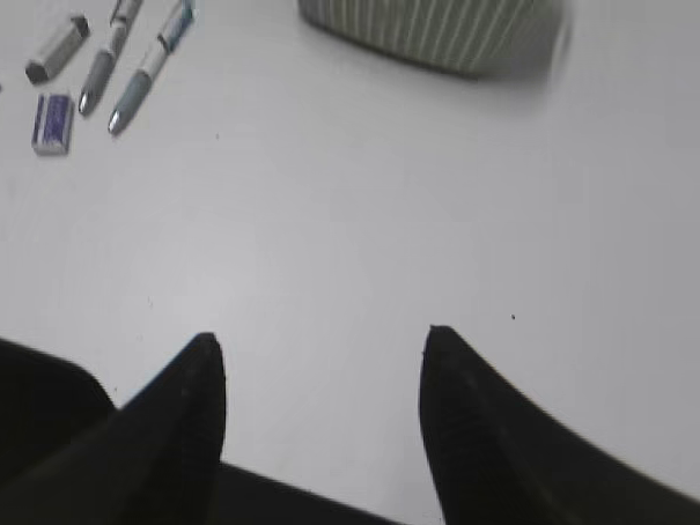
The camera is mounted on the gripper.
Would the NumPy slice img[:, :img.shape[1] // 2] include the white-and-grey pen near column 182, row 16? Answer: Yes
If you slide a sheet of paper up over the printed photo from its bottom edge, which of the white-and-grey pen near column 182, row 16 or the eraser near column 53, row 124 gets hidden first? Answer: The eraser
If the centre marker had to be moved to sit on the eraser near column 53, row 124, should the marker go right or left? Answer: Left
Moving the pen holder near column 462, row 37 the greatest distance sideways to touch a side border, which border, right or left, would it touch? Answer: Left
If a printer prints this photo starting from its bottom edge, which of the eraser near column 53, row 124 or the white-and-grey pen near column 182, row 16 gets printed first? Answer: The eraser
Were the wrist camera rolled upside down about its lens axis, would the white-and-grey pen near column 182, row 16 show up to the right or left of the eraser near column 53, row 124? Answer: Left
